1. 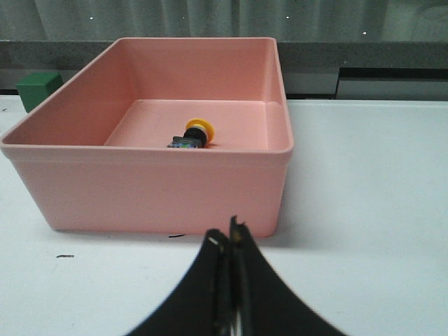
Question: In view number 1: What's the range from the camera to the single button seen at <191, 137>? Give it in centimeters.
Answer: 41.9 centimetres.

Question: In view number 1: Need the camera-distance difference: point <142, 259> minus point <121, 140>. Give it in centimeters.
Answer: -16.4 centimetres.

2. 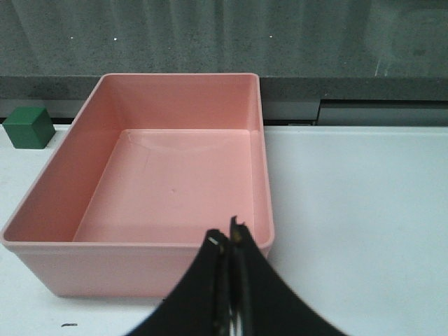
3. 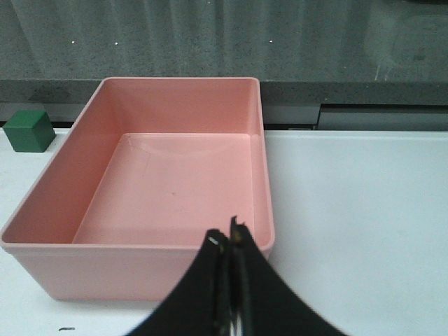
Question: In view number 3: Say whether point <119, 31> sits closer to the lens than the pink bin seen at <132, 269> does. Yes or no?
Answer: No.

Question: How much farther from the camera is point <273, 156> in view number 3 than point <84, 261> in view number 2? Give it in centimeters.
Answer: 22.9 centimetres.

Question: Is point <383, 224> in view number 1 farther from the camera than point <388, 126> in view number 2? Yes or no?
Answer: No.

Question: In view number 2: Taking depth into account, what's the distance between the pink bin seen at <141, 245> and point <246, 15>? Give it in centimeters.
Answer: 59.5 centimetres.

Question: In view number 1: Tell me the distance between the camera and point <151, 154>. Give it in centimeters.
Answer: 26.8 centimetres.

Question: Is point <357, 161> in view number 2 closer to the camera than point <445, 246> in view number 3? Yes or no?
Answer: No.

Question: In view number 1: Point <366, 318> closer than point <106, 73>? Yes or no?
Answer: Yes.

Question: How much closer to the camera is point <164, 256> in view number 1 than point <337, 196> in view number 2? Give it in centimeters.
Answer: 16.0 centimetres.

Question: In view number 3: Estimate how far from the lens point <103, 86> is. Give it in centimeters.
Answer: 51.9 centimetres.

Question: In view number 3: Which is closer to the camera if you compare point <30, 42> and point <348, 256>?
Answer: Point <348, 256>.

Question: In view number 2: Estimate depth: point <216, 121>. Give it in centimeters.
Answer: 57.1 centimetres.

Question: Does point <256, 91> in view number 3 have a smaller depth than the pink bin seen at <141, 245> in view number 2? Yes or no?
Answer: No.

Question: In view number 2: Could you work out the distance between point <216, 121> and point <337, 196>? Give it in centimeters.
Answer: 22.6 centimetres.

